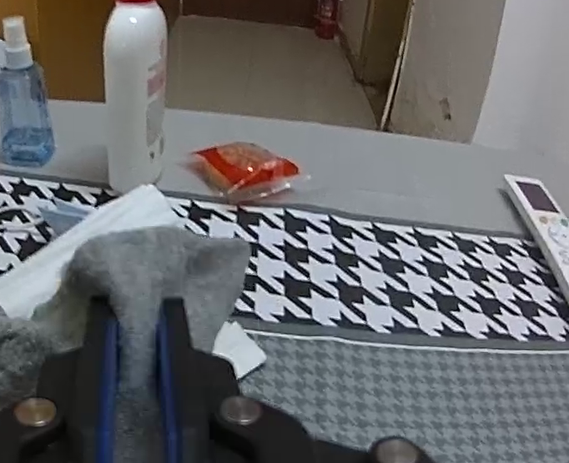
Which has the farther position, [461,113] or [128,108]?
[461,113]

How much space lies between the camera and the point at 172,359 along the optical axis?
0.297ft

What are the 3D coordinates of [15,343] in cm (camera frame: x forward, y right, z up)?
(12.2, -7.0, -3.2)

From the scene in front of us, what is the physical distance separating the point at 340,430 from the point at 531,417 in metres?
0.127

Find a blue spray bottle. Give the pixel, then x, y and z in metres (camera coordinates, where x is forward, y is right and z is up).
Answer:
(24, 105), at (0.368, -0.209, 0.103)

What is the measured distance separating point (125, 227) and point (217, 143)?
0.686 feet

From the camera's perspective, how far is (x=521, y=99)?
1287 millimetres

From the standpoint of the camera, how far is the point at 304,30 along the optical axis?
141.52 inches

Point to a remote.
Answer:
[561,245]

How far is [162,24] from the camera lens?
332 mm

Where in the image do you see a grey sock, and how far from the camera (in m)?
(135, 305), 0.105 m

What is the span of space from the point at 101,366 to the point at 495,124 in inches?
56.45

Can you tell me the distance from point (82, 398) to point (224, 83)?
261.8cm

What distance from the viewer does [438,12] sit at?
1623 mm

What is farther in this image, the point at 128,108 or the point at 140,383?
the point at 128,108

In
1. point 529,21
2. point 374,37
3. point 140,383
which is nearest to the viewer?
point 140,383

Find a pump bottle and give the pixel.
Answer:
(135, 88)

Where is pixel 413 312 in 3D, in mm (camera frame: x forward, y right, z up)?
(332, 88, -54)

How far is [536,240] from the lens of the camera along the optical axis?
0.409 meters

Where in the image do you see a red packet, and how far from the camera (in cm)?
[244,168], 39.8 cm

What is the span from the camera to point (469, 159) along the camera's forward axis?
52.4 centimetres

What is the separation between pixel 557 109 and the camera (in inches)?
51.20
